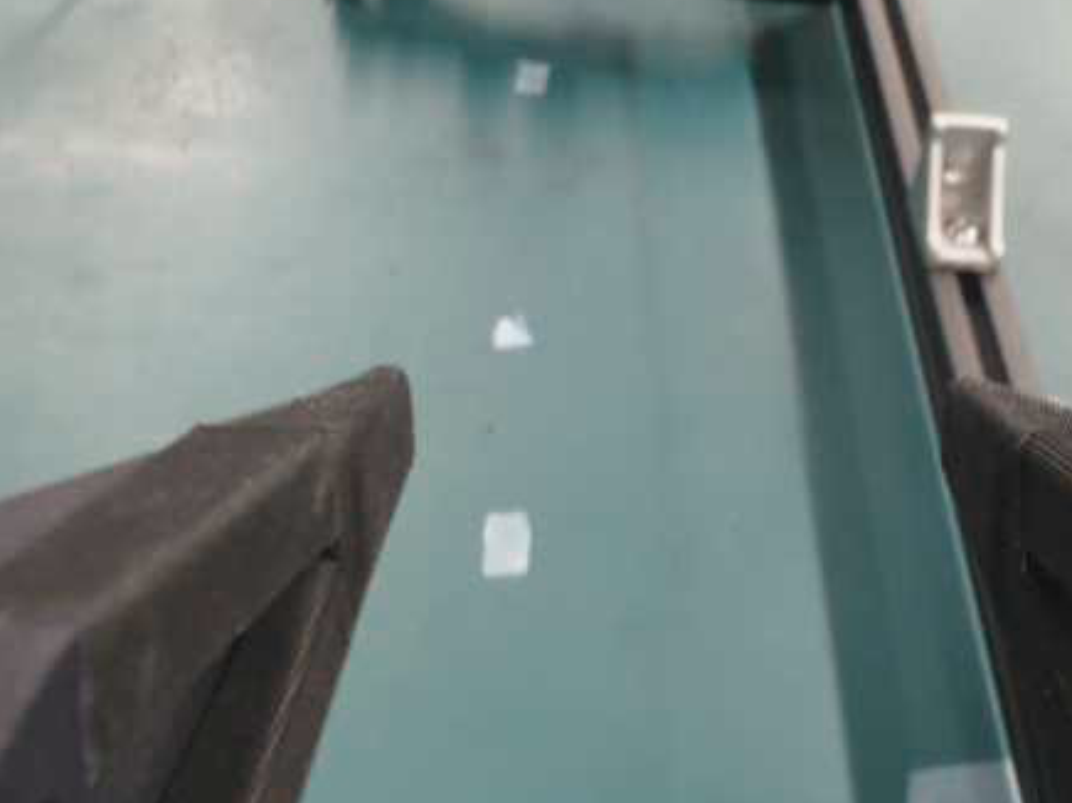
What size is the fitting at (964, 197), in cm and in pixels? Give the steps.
Physical span: about 3.9 cm
Edges: (963, 271), (966, 114)
Apparent span = sqrt((966 - 963)^2 + (271 - 114)^2) = 157 px
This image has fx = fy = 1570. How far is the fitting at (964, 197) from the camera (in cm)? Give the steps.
Distance from the camera = focal length * physical span / apparent span = 1570 * 3.9 / 157 = 39.0 cm
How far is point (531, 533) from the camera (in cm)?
35.4
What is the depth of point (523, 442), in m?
0.38
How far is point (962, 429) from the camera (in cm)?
15.8
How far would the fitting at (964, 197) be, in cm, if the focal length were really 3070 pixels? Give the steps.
Distance from the camera = focal length * physical span / apparent span = 3070 * 3.9 / 157 = 76.3 cm
